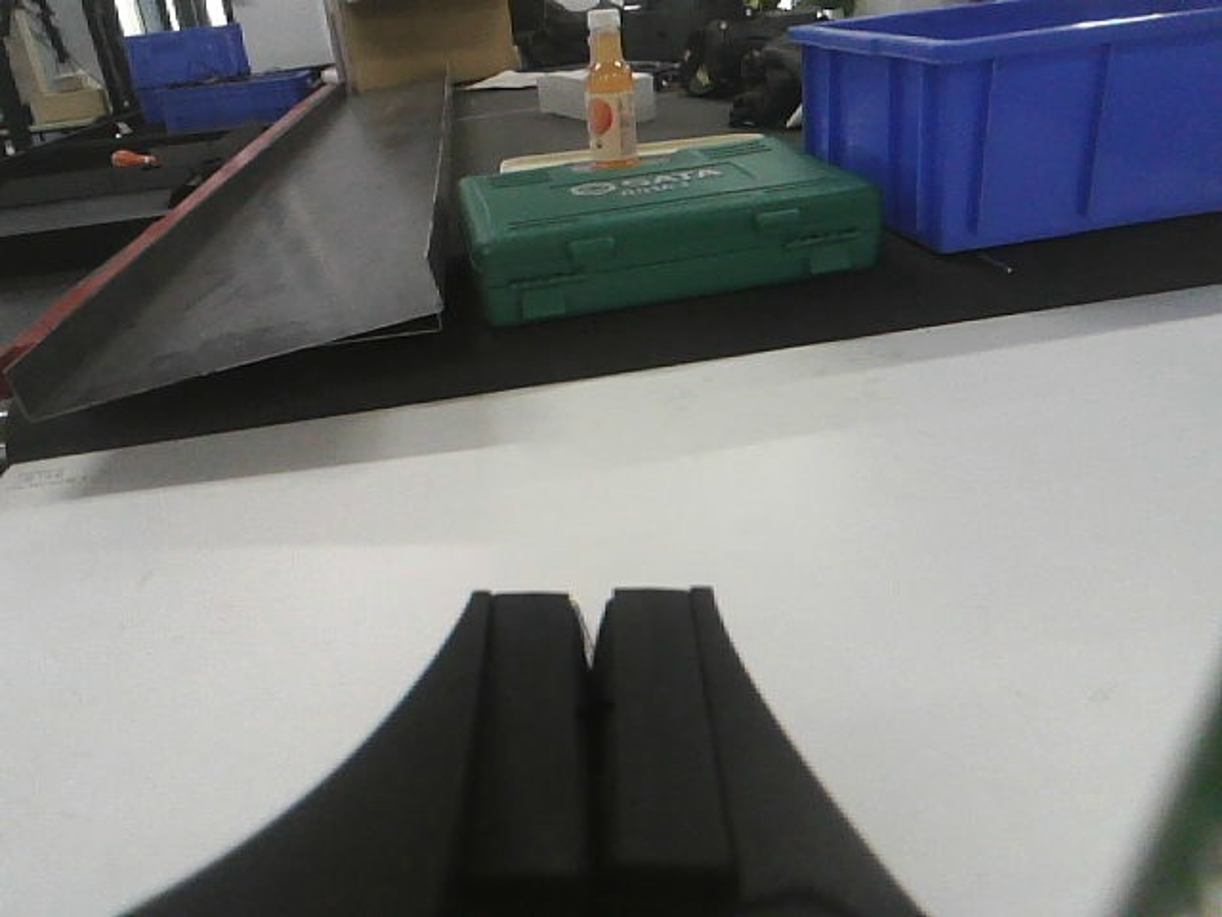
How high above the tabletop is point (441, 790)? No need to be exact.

24 centimeters.

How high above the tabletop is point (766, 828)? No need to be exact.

24 centimeters.

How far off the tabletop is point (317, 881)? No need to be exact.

25 centimeters.

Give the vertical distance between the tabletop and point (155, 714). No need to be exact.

0 centimeters.

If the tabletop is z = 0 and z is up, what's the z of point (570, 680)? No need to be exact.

24 centimeters.

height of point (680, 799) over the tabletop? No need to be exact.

24 centimeters.

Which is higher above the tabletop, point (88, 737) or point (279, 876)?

Point (279, 876).

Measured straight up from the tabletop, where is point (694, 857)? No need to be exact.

24 centimeters.

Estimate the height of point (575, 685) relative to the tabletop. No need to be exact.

24 centimeters.

